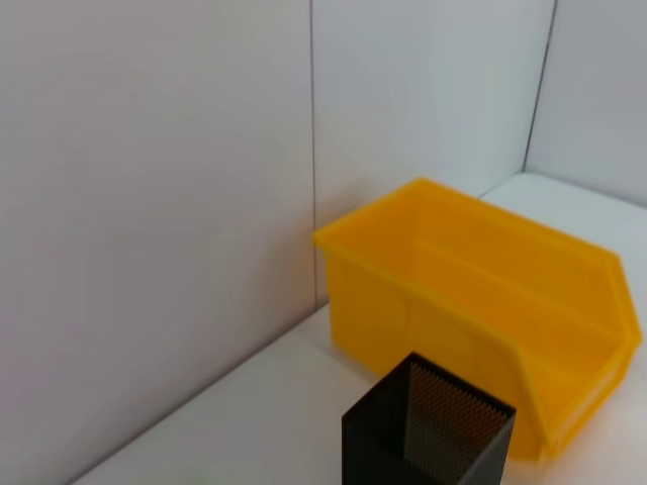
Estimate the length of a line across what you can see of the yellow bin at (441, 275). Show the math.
Physical span ~ 24.2 cm
Edge pixels: (342, 218), (615, 387)
Span in pixels = sqrt((615 - 342)**2 + (387 - 218)**2) = 321 px
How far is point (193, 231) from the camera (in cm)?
44.7
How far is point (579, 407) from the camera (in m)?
0.419
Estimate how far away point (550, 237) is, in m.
0.482
